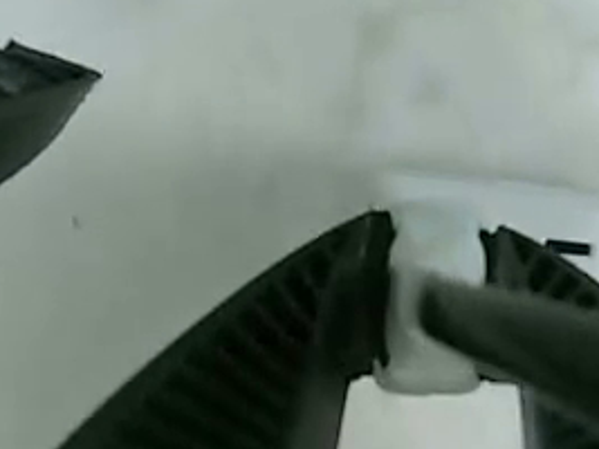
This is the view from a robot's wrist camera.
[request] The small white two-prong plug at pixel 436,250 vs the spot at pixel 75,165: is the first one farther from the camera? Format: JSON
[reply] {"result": false}
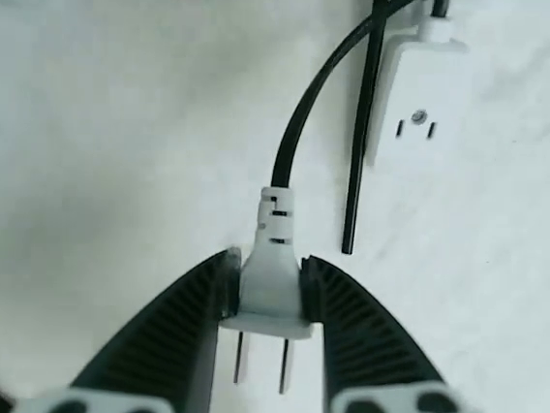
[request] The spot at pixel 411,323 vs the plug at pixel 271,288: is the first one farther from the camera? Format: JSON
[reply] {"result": true}
